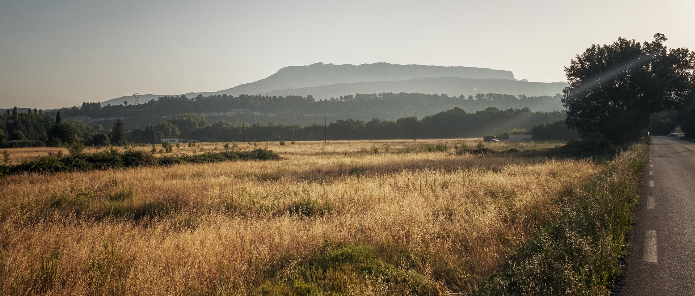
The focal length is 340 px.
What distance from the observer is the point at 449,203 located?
34.0ft

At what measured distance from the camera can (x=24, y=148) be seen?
60.5 m

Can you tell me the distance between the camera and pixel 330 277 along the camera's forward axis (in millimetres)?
5402

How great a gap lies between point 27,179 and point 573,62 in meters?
51.6

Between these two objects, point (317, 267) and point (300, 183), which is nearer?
point (317, 267)

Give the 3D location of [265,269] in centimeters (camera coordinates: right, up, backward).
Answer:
(-140, -206, -582)

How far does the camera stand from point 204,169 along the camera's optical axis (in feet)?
75.3

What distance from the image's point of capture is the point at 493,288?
15.6 ft

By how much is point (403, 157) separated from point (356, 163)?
6.34 m

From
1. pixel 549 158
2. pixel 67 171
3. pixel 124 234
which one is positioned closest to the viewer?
pixel 124 234

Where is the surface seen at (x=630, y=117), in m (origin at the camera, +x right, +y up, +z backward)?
(31.27, 3.40, -37.94)

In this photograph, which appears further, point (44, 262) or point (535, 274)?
point (44, 262)

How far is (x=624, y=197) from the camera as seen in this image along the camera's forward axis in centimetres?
983

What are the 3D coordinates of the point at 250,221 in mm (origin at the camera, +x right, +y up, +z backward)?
(-2491, -1884, -8797)

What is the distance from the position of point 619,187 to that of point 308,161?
22477 mm

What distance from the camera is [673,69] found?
119 ft

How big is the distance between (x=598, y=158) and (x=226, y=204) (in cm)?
2849

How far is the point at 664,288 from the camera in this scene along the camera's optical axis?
4.85 m

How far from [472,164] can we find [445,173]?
6.52m

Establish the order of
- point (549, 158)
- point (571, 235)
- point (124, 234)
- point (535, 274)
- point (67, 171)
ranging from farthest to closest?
point (549, 158) → point (67, 171) → point (124, 234) → point (571, 235) → point (535, 274)

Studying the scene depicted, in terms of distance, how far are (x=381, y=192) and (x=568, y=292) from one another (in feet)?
27.8

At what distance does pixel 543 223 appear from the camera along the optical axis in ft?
26.7

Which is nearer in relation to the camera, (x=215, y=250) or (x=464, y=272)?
(x=464, y=272)
